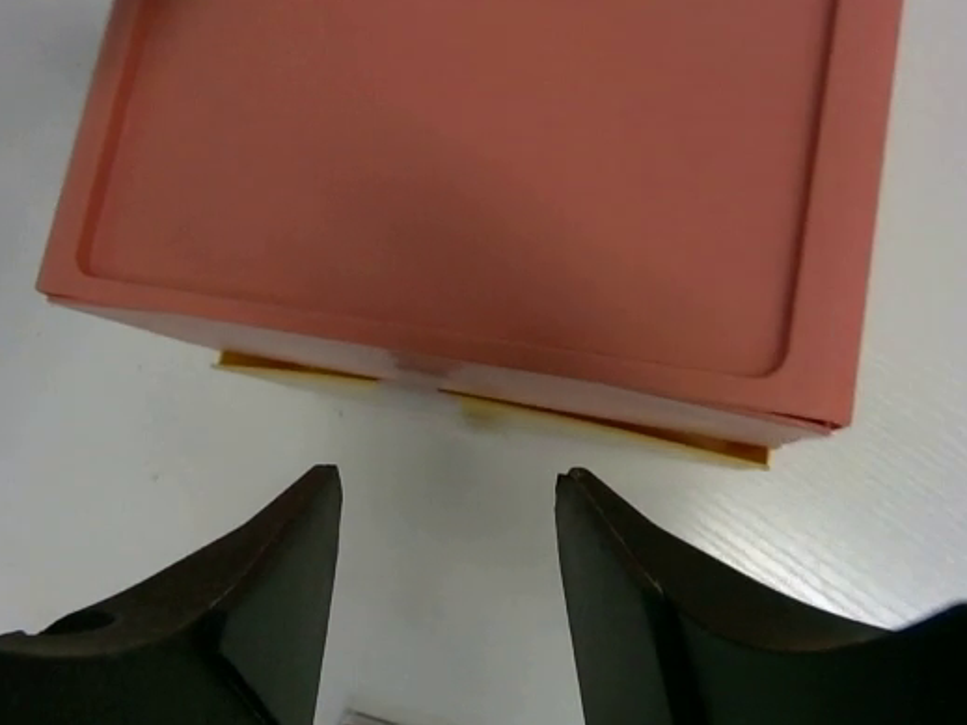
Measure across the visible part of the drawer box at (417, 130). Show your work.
Actual size ≈ 18.5 cm
Endpoints: (90, 90), (878, 188)
Size in pixels = √((878 - 90)² + (188 - 90)²) = 794 px
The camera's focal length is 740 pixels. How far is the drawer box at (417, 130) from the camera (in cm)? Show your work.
Distance = focal length · actual size / size in pixels = 740 · 18.5 / 794 = 17.2 cm
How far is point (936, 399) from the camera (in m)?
0.26
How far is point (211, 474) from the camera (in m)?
0.32
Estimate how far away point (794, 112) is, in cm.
14.7
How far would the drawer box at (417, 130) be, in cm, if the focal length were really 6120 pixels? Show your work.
Distance = focal length · actual size / size in pixels = 6120 · 18.5 / 794 = 142.6 cm
